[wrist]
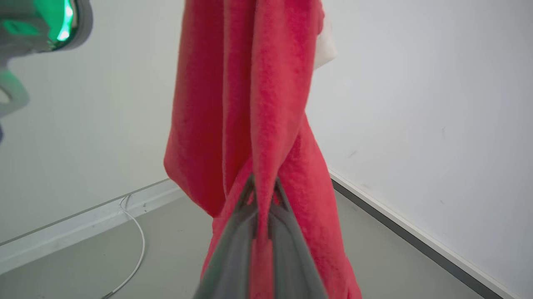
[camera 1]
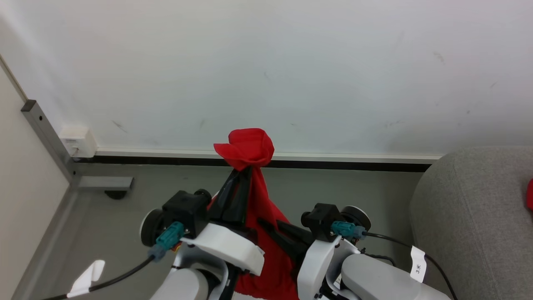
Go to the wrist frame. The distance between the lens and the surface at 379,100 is 23.7 inches.
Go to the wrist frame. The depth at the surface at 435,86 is 18.3 inches.
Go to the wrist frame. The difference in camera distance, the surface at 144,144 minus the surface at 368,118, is -4.1 inches.
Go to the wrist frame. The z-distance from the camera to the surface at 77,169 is 19.5 inches.
